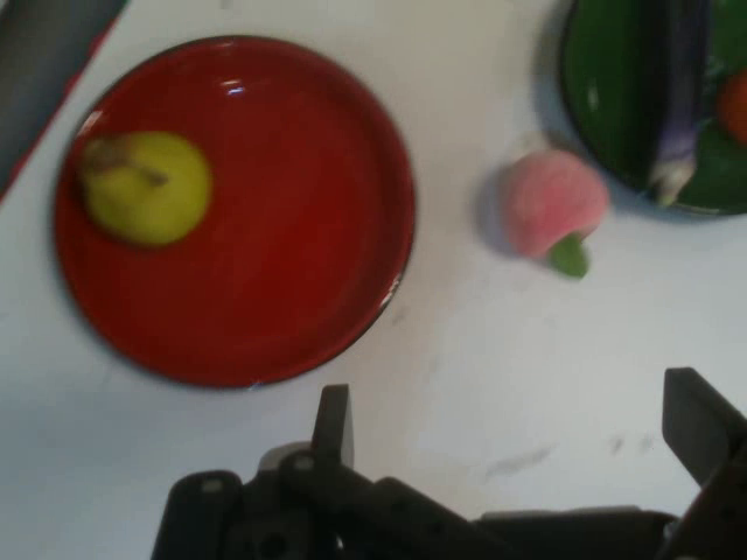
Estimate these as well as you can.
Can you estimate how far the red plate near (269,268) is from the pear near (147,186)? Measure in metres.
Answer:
0.098 m.
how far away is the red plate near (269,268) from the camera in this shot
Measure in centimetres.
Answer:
49.7 cm.
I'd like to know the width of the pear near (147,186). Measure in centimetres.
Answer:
8.3 cm.
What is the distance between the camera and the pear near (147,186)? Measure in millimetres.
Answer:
454 mm.
